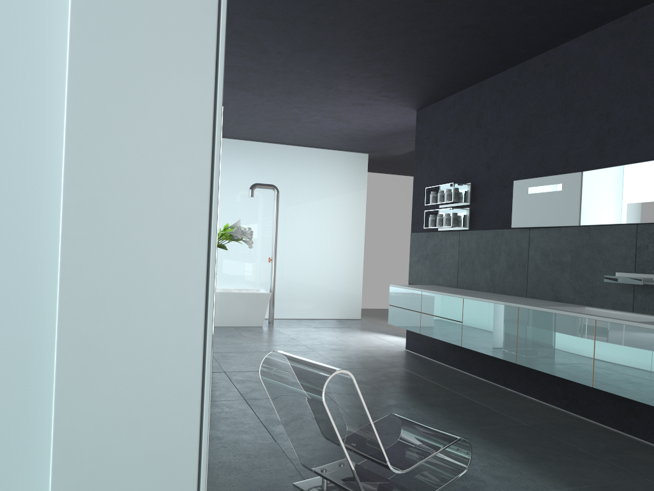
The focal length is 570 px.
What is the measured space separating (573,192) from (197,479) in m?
5.13

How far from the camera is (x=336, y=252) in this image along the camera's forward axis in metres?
12.7

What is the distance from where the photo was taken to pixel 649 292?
15.8ft

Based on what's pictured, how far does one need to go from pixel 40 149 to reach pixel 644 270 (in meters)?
5.03

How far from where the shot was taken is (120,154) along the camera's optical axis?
1486mm

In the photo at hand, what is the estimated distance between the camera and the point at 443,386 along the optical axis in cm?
656

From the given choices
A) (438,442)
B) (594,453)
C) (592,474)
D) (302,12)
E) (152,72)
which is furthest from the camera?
(302,12)

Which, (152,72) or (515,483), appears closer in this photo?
(152,72)

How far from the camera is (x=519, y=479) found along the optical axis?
12.7 ft

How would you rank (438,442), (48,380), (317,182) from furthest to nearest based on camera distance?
(317,182) > (438,442) > (48,380)

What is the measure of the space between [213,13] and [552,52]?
5.52 m

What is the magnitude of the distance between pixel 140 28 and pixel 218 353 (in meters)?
6.86

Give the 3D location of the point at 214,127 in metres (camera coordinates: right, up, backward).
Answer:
(-0.32, 0.37, -1.59)

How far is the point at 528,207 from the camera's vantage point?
6.20 metres

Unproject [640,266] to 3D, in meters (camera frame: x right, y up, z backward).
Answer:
(2.72, -0.07, -4.92)

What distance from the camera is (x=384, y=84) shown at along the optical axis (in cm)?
762

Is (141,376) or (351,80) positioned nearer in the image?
(141,376)

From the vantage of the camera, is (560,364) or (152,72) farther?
(560,364)

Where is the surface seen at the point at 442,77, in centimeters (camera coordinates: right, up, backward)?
(147, 230, -722)

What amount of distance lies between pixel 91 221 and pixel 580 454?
4.27m

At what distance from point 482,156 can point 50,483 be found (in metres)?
6.66

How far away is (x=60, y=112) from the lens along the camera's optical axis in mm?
1346

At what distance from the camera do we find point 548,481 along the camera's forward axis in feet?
12.6
